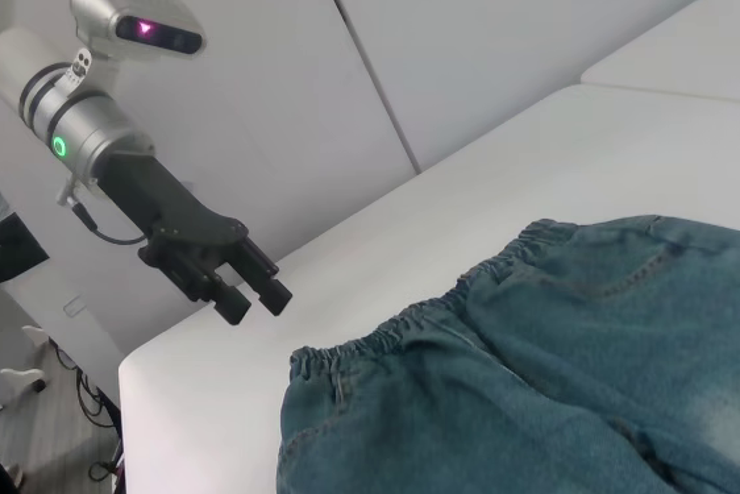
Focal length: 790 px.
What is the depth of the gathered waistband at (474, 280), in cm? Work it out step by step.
Real size ~ 23.5 cm
Opposite edges: (301, 375), (577, 225)
Size in pixels = sqrt((577 - 301)**2 + (375 - 225)**2) = 314 px
Distance from the camera = focal length * real size / size in pixels = 790 * 23.5 / 314 = 59.1 cm
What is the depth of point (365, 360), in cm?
58.9
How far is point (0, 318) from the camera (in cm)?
317.5
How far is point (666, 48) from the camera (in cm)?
84.0
